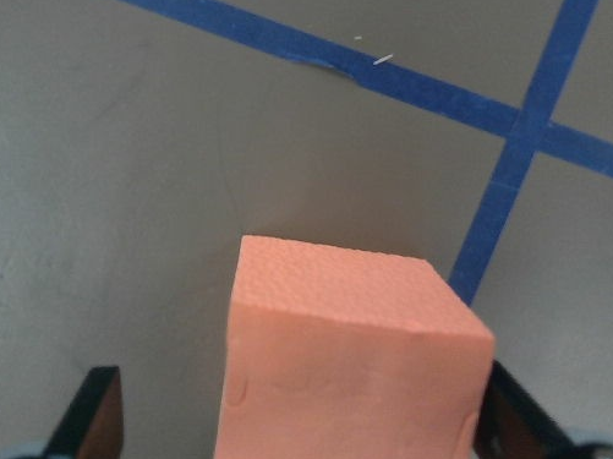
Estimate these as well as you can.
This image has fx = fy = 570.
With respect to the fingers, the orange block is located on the right.
